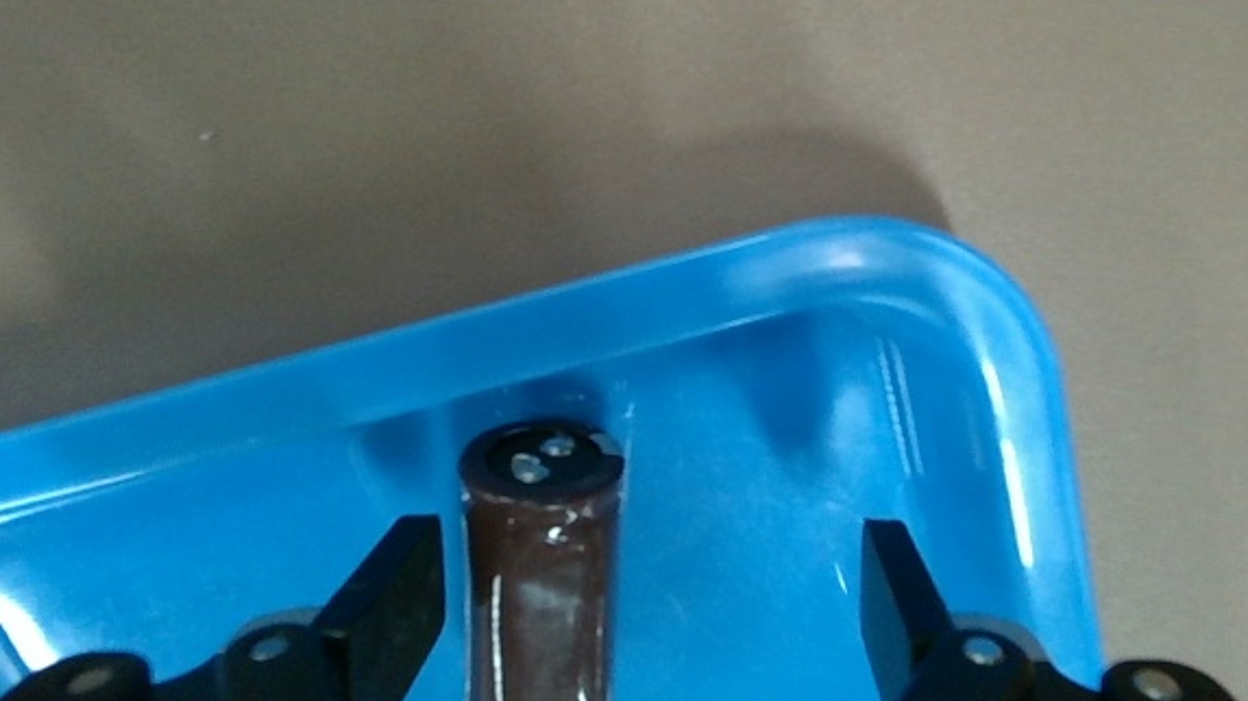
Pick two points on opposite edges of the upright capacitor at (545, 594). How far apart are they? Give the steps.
Physical size ≈ 2.5 cm
Edge pixels: (471, 594), (613, 594)
Apparent size = 613 − 471 = 142 px
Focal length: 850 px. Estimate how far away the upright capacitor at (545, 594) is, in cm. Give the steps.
Depth = focal length × physical size / apparent size = 850 × 2.5 / 142 = 15.0 cm
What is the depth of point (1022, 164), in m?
0.158
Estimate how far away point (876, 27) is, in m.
0.150
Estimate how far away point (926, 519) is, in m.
0.174
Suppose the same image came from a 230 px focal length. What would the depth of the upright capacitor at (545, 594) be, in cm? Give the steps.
Depth = focal length × physical size / apparent size = 230 × 2.5 / 142 = 4.0 cm
